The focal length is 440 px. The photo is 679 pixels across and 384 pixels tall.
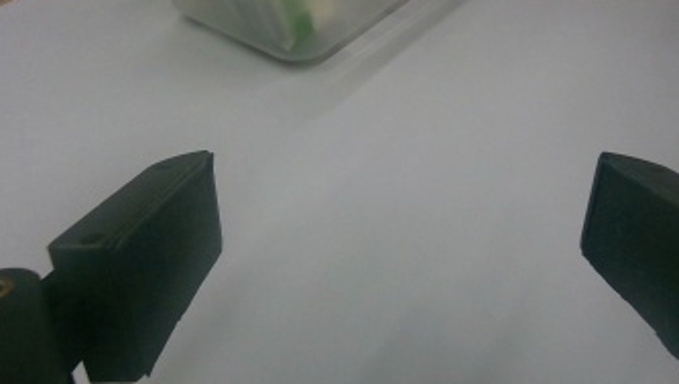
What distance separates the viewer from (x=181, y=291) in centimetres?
8.5

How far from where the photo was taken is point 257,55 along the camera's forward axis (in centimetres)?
26.6

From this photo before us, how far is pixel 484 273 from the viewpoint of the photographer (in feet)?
0.51

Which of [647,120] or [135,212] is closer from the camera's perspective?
[135,212]

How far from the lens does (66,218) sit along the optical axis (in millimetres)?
199

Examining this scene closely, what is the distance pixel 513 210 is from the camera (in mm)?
171

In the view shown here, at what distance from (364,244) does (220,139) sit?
9.7 centimetres

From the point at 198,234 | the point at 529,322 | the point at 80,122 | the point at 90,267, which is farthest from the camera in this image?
the point at 80,122

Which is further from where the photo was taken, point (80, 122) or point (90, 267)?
point (80, 122)

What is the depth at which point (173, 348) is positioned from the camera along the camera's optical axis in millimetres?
153

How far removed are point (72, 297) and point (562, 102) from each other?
0.21 m

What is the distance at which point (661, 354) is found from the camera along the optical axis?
129 mm

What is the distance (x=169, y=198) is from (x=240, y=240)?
3.91 inches

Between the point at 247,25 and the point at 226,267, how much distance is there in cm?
14.3

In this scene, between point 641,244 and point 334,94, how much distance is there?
17.6 centimetres

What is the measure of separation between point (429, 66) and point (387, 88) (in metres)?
0.03

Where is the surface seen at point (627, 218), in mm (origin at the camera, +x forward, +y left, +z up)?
(83, -57, -5)

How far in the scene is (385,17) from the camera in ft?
0.90

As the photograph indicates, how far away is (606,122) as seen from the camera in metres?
0.20

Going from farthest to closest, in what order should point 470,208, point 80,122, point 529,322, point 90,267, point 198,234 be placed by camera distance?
point 80,122
point 470,208
point 529,322
point 198,234
point 90,267

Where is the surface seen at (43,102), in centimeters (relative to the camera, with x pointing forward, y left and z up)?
(26.0, 16.6, 5.1)

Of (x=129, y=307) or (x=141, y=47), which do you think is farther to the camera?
(x=141, y=47)

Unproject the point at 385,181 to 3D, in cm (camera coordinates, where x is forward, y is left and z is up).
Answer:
(18.9, -2.0, 0.4)
